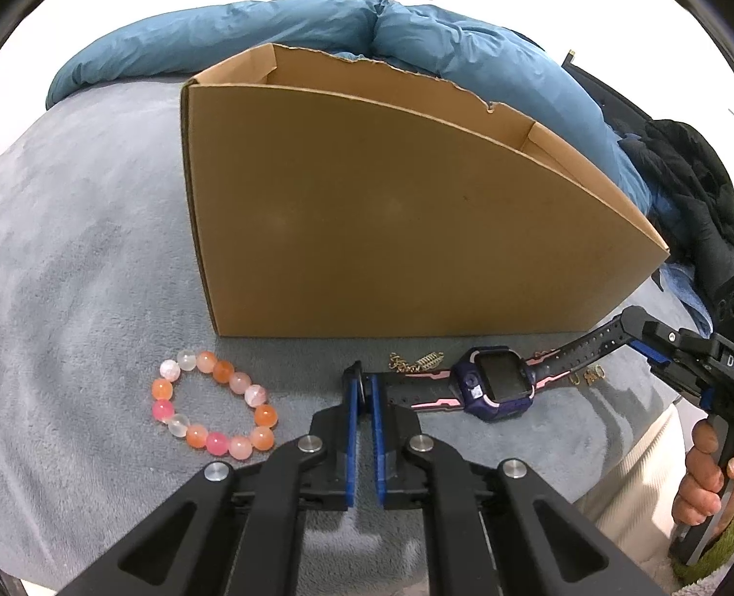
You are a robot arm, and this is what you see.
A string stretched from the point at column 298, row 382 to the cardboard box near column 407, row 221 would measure 0.082m.
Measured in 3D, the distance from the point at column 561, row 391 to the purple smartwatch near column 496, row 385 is 0.070m.
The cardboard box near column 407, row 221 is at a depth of 0.092m.
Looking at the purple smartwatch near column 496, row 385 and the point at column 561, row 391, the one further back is the point at column 561, row 391.
